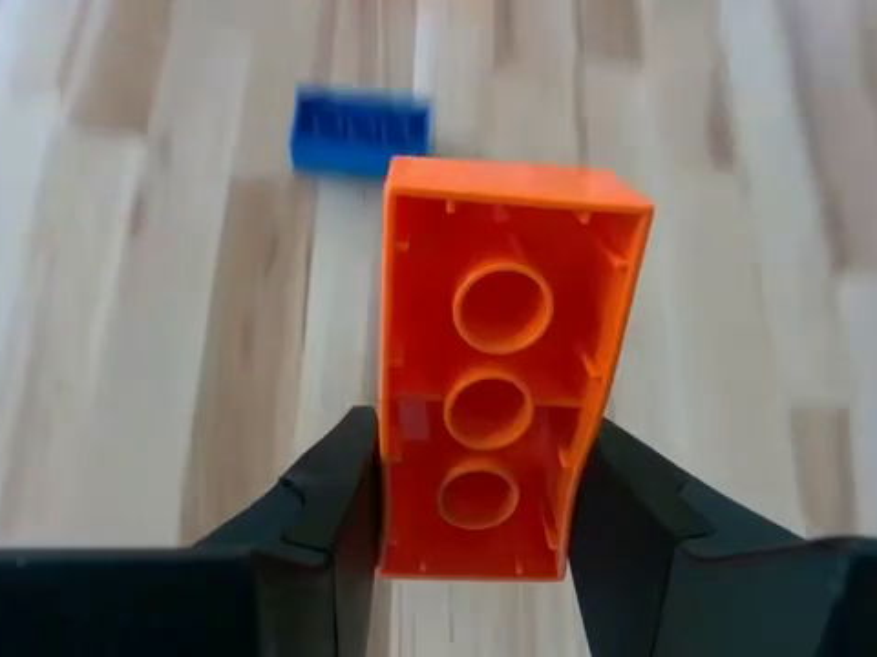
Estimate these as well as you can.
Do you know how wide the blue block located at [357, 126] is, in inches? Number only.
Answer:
1.5
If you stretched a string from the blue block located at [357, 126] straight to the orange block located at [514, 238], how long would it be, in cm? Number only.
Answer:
22.4
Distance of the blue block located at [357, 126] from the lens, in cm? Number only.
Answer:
28.0
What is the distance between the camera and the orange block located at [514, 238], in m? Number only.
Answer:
0.077
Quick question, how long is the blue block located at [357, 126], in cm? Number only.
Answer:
6.5
